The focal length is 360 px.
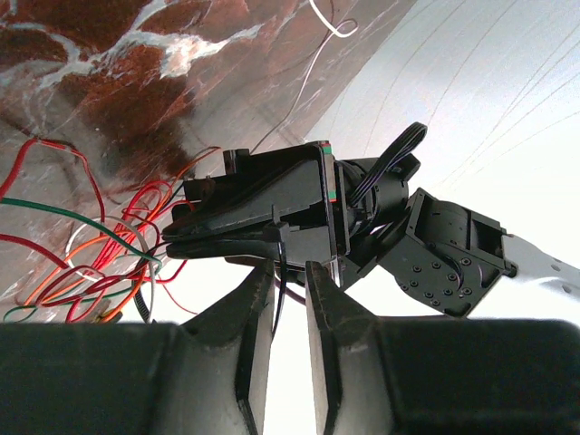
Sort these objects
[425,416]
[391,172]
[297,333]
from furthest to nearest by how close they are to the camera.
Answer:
[297,333] > [391,172] > [425,416]

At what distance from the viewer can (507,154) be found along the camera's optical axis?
1.783 ft

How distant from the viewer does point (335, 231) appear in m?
0.193

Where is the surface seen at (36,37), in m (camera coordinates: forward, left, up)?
(0.081, 0.058, 0.042)

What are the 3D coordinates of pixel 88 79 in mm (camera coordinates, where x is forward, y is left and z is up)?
(104, 60, 42)

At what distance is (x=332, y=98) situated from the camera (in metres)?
0.585

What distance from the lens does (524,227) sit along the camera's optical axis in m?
0.592

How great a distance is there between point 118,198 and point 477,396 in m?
0.207

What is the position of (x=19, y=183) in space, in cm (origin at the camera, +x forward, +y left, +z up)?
(11.9, 9.2, 1.2)

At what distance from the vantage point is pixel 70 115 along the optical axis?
0.111 metres

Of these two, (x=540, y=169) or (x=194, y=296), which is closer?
(x=540, y=169)

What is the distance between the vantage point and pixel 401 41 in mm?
548

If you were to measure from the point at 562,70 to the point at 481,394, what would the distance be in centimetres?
57.1

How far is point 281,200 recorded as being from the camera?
6.31 inches

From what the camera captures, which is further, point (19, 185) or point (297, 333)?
point (297, 333)

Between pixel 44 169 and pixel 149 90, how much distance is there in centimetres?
4.7

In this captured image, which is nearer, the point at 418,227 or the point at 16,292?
the point at 16,292

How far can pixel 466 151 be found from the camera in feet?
1.904

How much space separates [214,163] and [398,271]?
0.180m

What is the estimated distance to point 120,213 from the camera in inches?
8.71

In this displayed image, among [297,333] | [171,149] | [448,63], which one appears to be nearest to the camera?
[171,149]

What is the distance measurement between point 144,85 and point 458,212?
0.231 m

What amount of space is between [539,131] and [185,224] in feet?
1.813
